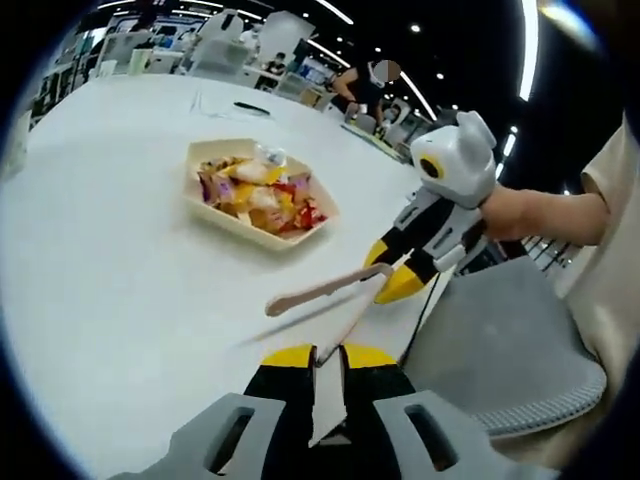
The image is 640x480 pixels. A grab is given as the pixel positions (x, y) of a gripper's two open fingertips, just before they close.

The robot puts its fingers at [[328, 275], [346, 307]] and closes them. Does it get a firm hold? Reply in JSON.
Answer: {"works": true}

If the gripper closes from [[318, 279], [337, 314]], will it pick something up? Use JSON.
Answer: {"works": true}

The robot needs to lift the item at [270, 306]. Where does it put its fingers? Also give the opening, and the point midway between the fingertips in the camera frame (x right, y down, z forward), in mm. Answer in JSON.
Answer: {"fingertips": [[311, 285], [328, 313]], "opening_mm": 32, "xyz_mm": [-4, 51, 196]}

